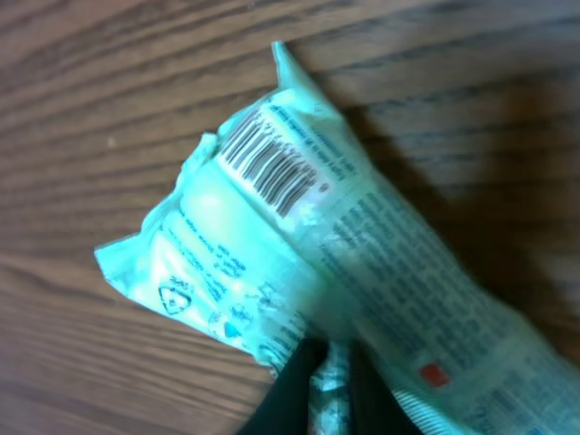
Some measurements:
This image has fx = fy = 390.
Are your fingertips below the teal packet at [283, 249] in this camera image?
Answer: yes
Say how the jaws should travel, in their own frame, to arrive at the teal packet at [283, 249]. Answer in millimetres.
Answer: left by 10 mm, up by 28 mm, forward by 5 mm
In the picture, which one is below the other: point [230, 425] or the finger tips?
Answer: point [230, 425]
